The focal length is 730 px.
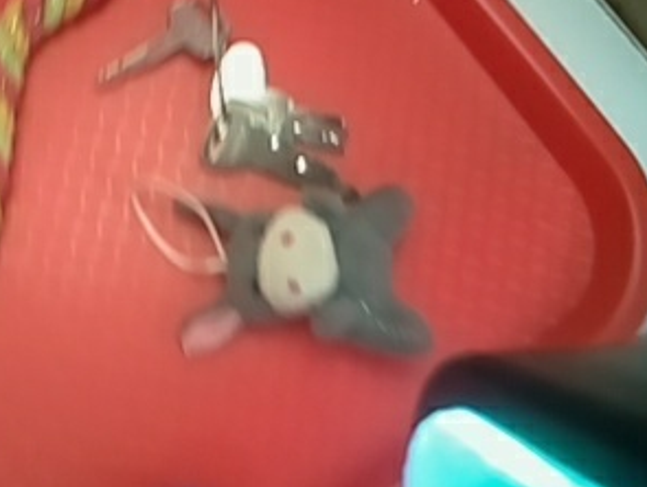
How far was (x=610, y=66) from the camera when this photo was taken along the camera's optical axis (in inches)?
12.47

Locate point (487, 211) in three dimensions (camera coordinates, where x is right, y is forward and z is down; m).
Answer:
(0.061, 0.291, -0.012)

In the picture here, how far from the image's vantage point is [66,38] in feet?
0.865

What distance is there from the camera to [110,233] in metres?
0.260

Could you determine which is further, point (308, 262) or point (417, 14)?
point (417, 14)

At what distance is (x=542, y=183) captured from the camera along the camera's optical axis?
297 millimetres

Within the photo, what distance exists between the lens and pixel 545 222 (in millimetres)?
296

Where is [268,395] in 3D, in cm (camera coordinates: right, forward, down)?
(-1.9, 26.6, 5.4)

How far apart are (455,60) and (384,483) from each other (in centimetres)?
16.0

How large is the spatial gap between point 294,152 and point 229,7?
2.53 inches

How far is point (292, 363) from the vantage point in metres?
0.269

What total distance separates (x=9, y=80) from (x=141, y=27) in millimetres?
56

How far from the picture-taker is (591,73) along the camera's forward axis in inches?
12.38

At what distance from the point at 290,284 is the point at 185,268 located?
4.6 centimetres

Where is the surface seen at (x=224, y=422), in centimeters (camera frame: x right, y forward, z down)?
(-3.4, 26.1, 6.4)

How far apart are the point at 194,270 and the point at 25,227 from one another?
0.065m

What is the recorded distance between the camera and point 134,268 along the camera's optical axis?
261 millimetres

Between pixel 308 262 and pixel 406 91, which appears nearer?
pixel 308 262

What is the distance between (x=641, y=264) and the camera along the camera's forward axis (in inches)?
11.35

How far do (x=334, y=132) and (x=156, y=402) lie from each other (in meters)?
0.119
